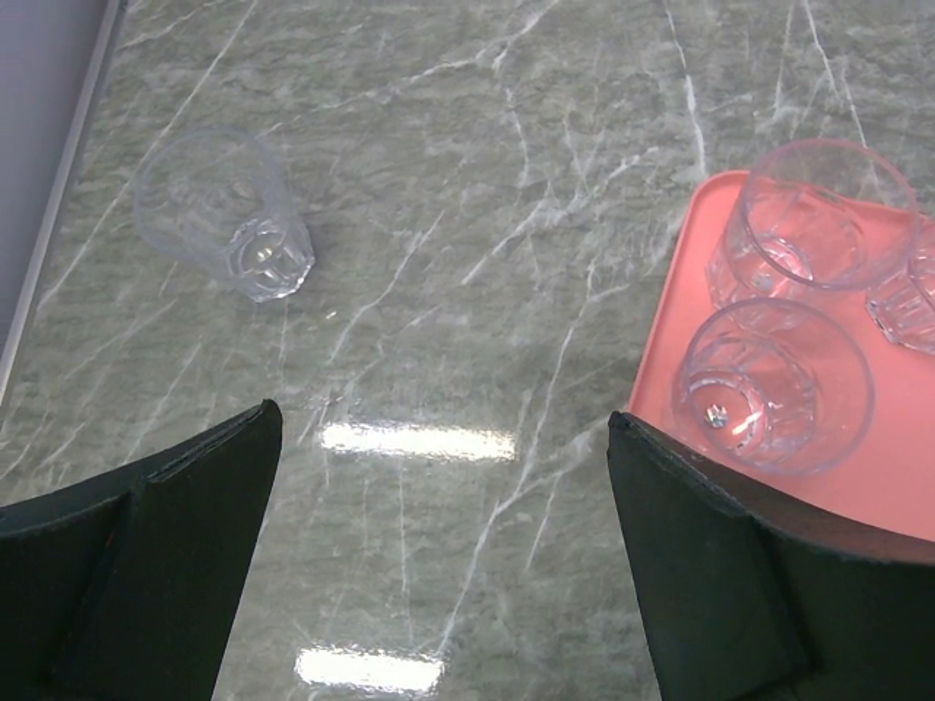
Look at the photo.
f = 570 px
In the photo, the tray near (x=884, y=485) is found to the right of the gripper.
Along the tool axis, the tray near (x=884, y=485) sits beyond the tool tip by 7.0 cm.
